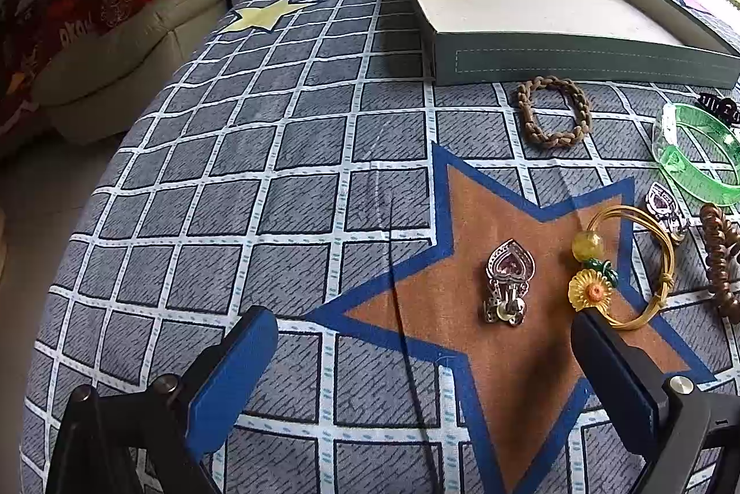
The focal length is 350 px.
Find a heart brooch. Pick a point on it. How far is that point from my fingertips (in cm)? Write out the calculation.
Where the fingertips would meet: pixel (422, 299), depth ≈ 13.1 cm
Heart brooch: pixel (506, 284), depth ≈ 12.4 cm
Forward = object depth - fingertip depth = 12.4 - 13.1 = -0.7 cm
Right of the fingertips ≈ 3.1 cm
Down from the fingertips ≈ -0.6 cm
Straight-line distance = sqrt(forward^2 + right^2 + down^2) = sqrt((-0.7)^2 + 3.1^2 + (-0.6)^2) = 3.2 cm
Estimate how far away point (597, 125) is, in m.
0.184
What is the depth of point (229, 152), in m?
0.182
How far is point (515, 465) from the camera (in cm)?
8.9
